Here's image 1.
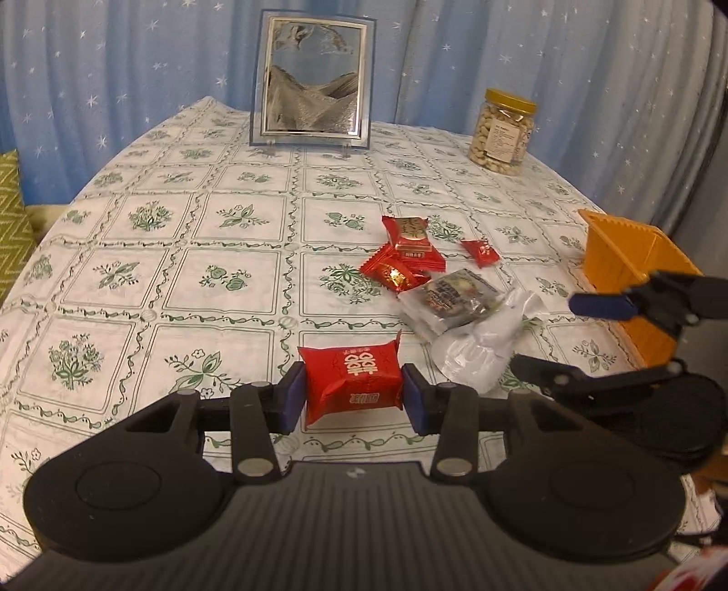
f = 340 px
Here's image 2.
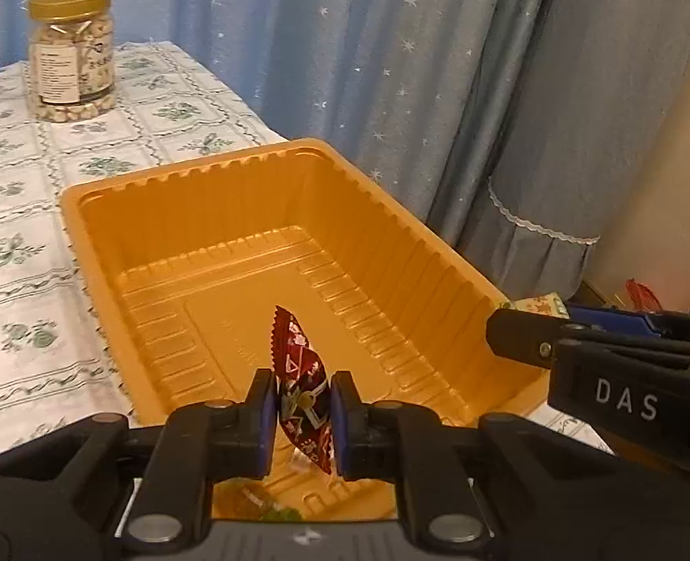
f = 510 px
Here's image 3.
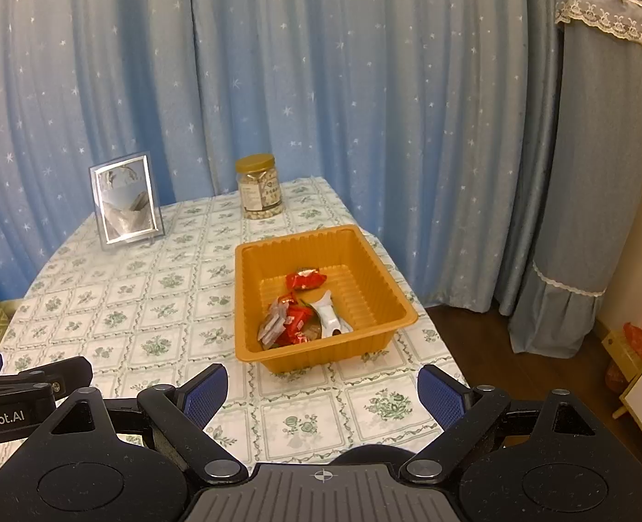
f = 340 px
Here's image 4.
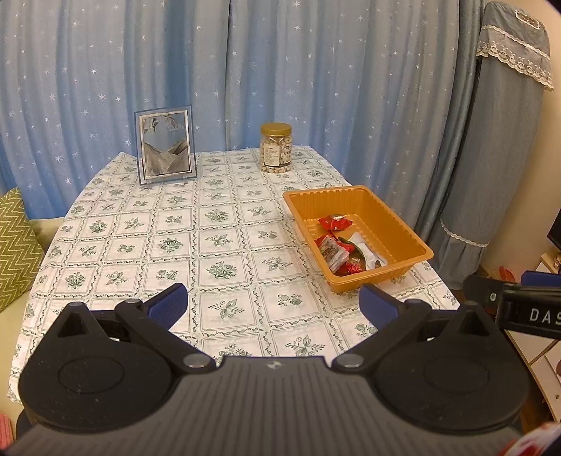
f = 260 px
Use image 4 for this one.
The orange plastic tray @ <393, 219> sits 49.8 cm from the camera.
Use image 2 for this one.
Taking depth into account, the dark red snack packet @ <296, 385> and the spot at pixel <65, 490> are 8.3 cm apart.
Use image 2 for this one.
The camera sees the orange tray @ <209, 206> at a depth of 36.5 cm.
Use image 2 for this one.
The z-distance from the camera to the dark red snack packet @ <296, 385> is 14.2 cm.
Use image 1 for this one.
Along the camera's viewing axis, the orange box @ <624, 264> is 25.0 cm out.
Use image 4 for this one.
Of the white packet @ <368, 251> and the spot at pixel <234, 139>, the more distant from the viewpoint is the spot at pixel <234, 139>.
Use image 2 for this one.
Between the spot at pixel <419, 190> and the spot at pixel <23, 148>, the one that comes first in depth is the spot at pixel <23, 148>.
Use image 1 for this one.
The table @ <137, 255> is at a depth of 25.0 cm.
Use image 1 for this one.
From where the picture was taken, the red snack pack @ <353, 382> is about 13.5 cm away.
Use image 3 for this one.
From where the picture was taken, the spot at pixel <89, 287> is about 61.9 cm away.
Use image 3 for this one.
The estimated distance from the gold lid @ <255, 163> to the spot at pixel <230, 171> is 28.7 cm.
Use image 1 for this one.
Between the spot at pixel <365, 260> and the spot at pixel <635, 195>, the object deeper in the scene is the spot at pixel <635, 195>.
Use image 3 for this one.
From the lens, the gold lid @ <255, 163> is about 75.7 cm away.
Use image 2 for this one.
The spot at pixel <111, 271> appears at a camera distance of 32.7 cm.
